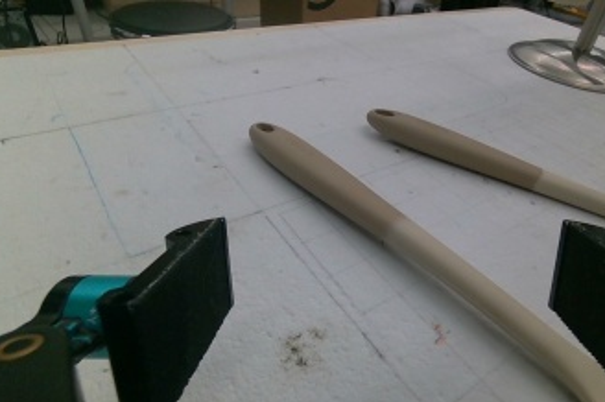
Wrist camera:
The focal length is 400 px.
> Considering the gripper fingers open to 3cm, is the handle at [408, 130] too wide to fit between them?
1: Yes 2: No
2
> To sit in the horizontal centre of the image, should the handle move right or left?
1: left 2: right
1
